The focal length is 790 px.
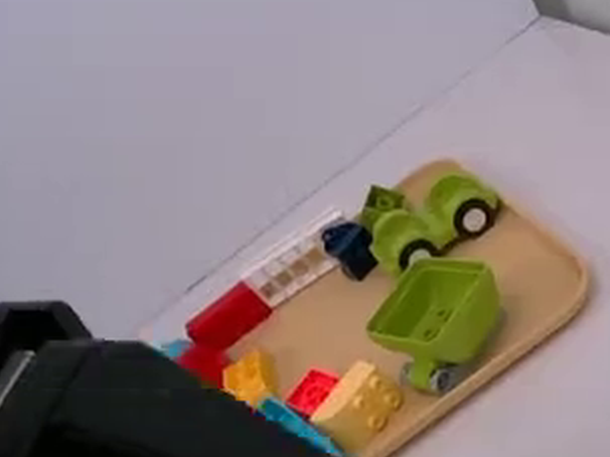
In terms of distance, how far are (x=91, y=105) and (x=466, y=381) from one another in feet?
1.480

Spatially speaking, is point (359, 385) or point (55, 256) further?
point (55, 256)

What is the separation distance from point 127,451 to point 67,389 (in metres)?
0.016

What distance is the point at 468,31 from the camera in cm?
78.3

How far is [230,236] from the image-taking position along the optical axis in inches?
31.86

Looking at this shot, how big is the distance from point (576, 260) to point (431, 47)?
375mm

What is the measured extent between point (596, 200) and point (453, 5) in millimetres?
326

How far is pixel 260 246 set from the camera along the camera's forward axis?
2.604 feet

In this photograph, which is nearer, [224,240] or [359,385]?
[359,385]

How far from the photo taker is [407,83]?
2.592ft

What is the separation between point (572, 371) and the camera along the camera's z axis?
409mm

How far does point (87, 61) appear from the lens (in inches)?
28.66

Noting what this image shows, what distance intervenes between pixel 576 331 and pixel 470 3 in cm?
43.8

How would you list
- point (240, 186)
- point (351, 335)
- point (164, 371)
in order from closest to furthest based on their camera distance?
point (164, 371)
point (351, 335)
point (240, 186)

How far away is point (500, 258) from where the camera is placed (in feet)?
1.721

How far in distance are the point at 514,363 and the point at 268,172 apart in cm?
40.5

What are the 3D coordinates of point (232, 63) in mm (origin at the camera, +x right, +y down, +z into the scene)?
(-62, -146, 752)

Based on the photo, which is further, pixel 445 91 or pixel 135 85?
pixel 445 91

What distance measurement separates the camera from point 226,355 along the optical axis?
2.090ft

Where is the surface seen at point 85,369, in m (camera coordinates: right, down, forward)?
(-0.034, 0.022, 0.129)

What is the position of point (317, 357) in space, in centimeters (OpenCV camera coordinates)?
(0.9, 9.3, 57.2)

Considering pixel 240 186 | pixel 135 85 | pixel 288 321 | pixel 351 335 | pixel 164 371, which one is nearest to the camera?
pixel 164 371

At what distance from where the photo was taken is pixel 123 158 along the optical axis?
762 mm
